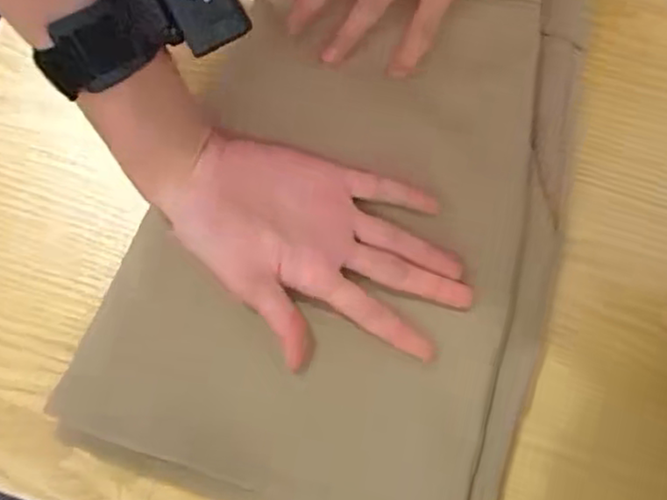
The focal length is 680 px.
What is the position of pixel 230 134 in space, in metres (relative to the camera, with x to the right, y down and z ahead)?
(-0.056, -0.063, 0.368)

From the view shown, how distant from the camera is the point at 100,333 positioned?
14.52 inches

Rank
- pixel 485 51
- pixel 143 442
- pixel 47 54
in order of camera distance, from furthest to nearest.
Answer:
pixel 485 51, pixel 143 442, pixel 47 54

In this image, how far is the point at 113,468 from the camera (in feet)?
1.228

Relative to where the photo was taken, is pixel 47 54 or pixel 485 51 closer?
pixel 47 54

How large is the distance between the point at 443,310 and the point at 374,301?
0.125ft

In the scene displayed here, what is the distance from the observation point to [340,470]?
354mm

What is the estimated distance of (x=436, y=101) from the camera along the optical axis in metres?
0.389

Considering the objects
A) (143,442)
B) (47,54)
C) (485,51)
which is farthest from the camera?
(485,51)

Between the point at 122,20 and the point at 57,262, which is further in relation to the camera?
the point at 57,262

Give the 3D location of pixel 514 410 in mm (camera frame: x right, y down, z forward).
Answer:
(98, 86, 365)

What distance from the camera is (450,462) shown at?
0.353 metres

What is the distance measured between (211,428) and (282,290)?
81 millimetres

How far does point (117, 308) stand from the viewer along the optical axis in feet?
1.225

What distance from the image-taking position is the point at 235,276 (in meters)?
0.352

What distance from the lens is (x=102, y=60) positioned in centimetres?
31.2

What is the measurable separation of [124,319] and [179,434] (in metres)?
0.069

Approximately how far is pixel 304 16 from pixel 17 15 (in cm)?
15.5

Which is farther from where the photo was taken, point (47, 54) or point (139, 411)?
point (139, 411)

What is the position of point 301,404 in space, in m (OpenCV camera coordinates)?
(-0.017, 0.082, 0.365)

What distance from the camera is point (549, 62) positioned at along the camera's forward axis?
38.4cm

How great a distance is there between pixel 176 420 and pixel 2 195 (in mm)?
174
